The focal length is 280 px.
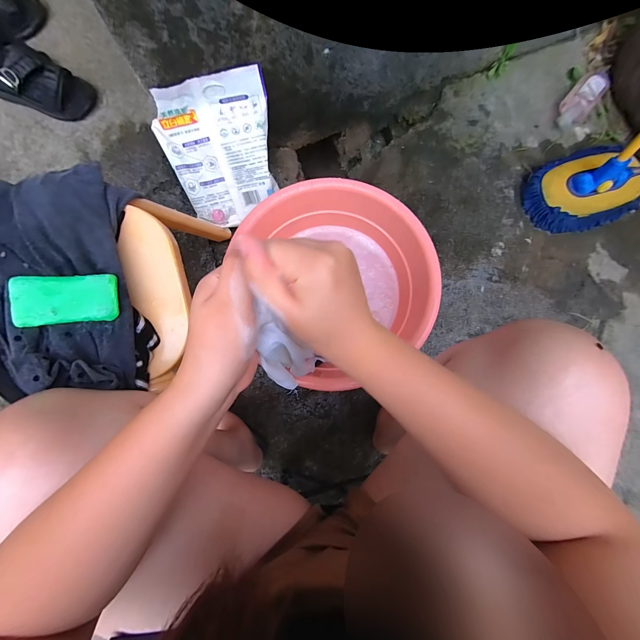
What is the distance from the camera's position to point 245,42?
49.3 centimetres

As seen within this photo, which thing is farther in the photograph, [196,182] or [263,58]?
[196,182]

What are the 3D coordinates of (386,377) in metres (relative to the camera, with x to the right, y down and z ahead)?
(0.050, 0.043, 0.210)

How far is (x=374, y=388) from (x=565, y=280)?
0.740m

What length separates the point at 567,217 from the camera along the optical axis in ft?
2.211

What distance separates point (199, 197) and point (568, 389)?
0.723 meters

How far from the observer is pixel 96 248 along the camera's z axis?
368 millimetres

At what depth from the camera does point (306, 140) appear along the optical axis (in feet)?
2.469

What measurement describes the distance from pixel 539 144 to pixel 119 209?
95.5cm

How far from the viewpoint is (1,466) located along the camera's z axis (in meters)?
0.228

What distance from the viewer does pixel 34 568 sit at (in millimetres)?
185

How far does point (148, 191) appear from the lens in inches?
26.40

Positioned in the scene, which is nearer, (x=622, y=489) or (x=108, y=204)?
(x=108, y=204)

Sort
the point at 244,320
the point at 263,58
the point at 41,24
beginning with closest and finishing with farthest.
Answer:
the point at 244,320 < the point at 263,58 < the point at 41,24

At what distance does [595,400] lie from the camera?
9.27 inches

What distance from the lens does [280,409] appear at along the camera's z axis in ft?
2.238

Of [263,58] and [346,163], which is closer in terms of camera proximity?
[263,58]

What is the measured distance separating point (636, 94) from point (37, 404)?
4.128ft

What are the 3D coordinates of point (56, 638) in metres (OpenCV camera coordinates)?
(-0.178, 0.215, 0.188)

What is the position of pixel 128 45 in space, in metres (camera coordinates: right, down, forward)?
(-0.301, -0.433, 0.439)

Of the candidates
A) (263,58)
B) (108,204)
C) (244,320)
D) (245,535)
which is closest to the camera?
(244,320)

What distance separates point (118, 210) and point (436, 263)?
1.844 feet

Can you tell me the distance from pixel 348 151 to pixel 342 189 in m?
0.337
